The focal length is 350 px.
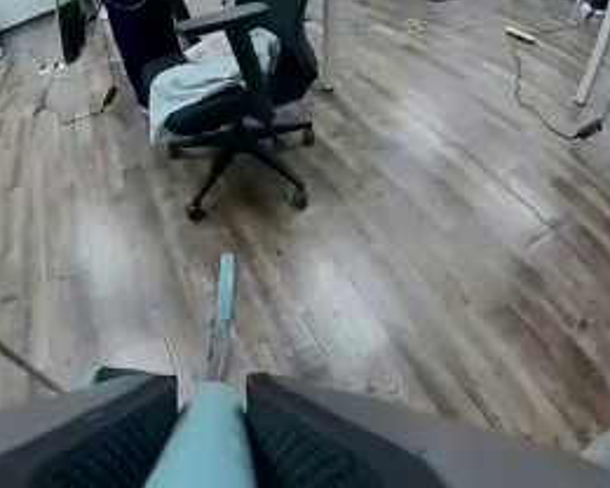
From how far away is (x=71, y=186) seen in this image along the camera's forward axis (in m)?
1.405

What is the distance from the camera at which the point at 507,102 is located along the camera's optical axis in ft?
5.952

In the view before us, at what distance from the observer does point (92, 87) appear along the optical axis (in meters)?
1.984

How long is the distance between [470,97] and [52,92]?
107.48 inches

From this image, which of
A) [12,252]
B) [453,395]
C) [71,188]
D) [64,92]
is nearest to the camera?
[453,395]

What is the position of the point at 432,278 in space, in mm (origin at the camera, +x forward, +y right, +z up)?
(1179, 418, -113)

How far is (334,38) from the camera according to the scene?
1.635 meters

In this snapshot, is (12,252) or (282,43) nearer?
(282,43)

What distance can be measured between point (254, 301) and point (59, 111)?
1878mm

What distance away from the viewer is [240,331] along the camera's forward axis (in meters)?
1.049

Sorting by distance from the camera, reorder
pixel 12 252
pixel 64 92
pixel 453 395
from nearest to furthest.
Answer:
pixel 453 395 → pixel 12 252 → pixel 64 92

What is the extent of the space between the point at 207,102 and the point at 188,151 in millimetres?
648

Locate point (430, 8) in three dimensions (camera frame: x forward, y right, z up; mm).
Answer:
(2707, 1174, 1970)

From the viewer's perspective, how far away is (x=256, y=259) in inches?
47.42

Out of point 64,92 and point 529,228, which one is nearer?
point 529,228

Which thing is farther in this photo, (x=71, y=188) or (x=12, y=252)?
(x=71, y=188)

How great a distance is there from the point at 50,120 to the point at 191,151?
3.656 ft

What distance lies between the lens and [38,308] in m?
1.040

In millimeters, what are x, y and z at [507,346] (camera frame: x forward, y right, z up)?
(1046, 617, -309)

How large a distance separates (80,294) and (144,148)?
2.659 feet

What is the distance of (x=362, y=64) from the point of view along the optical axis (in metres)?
2.042

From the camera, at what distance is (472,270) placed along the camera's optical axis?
1.196 m

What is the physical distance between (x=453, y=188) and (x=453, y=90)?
2.621 feet
